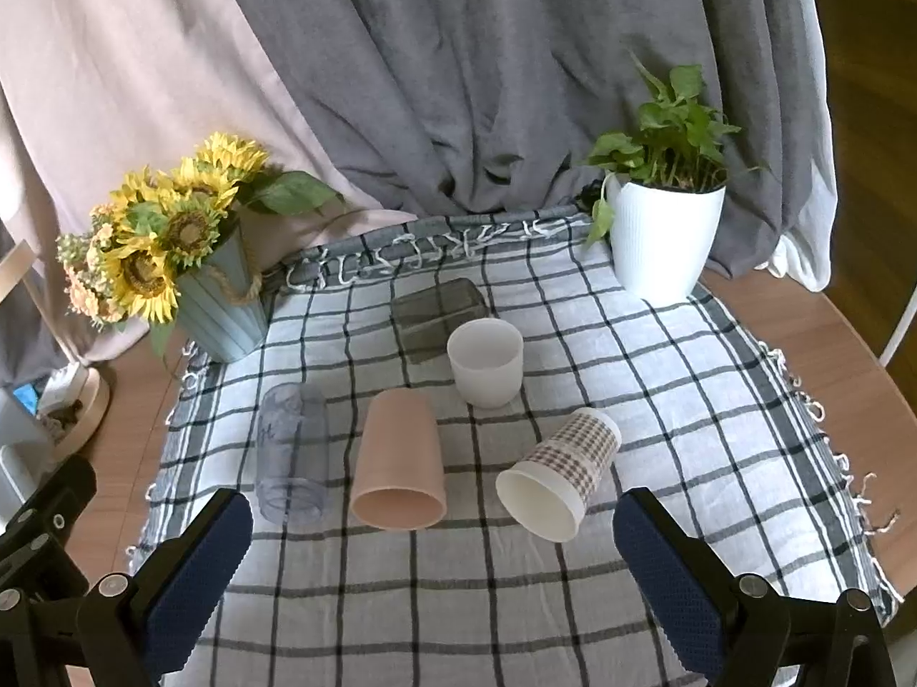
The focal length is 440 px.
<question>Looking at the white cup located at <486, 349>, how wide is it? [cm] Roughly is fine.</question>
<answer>Roughly 6 cm.</answer>
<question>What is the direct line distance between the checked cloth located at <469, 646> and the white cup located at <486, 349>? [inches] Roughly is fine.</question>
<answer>Roughly 10 in.</answer>
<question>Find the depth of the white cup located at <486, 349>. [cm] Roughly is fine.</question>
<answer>Roughly 39 cm.</answer>
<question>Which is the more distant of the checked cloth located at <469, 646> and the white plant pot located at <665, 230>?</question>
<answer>The white plant pot.</answer>
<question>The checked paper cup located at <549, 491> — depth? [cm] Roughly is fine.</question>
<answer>Roughly 28 cm.</answer>
